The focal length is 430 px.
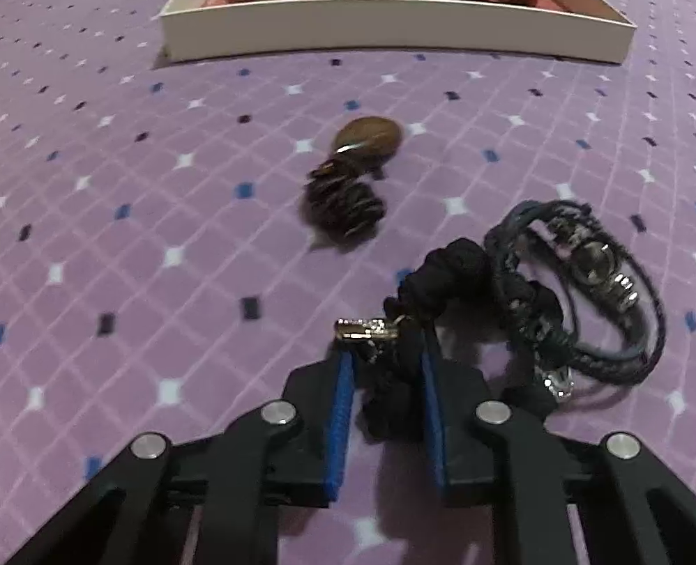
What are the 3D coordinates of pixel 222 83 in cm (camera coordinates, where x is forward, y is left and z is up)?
(21.5, 7.3, 10.8)

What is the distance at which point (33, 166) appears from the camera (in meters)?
0.179

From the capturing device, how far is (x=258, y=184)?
16.8 cm

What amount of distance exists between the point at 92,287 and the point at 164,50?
0.191 meters

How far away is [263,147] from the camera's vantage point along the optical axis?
0.181 metres

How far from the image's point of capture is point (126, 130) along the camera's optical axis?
0.192 m

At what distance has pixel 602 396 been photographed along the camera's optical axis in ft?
0.383

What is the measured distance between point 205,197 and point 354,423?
0.105 meters

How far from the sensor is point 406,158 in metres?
0.175

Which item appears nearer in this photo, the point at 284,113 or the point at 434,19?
the point at 284,113

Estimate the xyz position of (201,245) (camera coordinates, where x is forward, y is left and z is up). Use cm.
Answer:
(15.1, 5.4, 1.2)

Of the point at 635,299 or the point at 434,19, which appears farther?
the point at 434,19

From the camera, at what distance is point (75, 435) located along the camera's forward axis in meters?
0.111

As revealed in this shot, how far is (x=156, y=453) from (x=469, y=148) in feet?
0.553

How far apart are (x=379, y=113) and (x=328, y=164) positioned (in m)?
0.060

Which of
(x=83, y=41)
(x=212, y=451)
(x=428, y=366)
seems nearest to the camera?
(x=212, y=451)

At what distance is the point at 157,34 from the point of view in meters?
0.260

